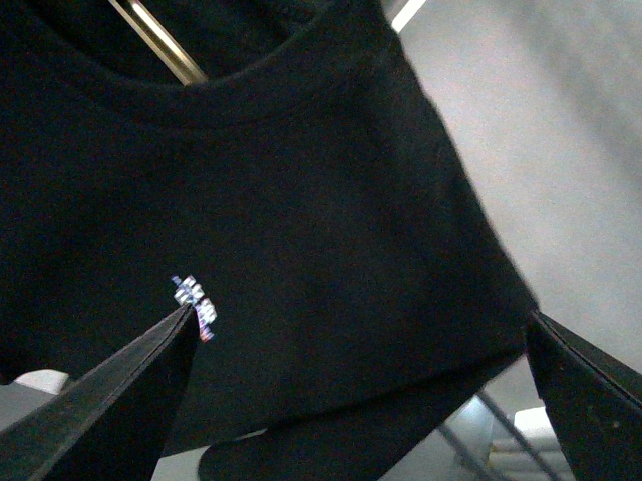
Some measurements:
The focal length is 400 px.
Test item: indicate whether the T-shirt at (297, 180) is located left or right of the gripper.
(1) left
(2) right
1

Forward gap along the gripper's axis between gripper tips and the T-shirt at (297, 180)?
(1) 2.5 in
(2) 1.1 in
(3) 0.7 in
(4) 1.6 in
1

